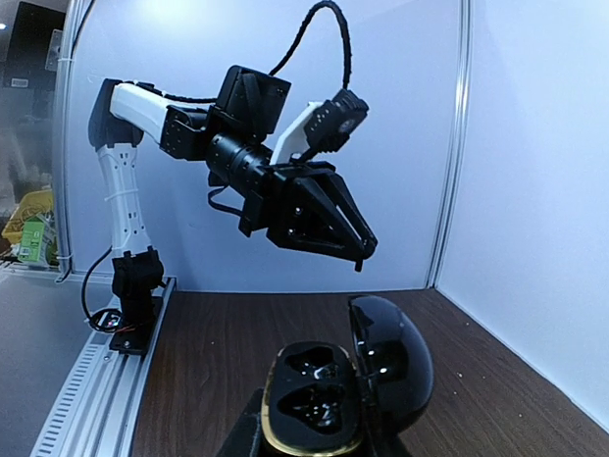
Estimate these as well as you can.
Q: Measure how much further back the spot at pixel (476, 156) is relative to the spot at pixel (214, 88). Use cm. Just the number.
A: 10.4
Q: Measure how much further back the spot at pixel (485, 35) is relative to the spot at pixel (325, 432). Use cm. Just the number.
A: 63.3
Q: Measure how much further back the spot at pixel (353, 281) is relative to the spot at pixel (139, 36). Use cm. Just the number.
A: 29.7
